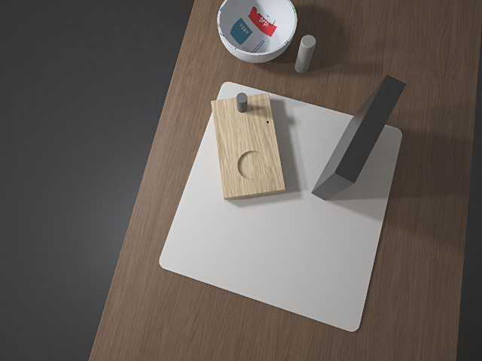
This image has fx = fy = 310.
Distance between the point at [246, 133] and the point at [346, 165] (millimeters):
182 mm
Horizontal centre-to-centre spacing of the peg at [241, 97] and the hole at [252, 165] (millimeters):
95 mm
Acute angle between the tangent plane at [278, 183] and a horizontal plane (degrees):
0 deg
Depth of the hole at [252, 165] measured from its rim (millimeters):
4 mm
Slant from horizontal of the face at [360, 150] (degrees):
0 deg
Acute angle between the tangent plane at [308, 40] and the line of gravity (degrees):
90 deg
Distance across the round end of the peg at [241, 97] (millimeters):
16 mm
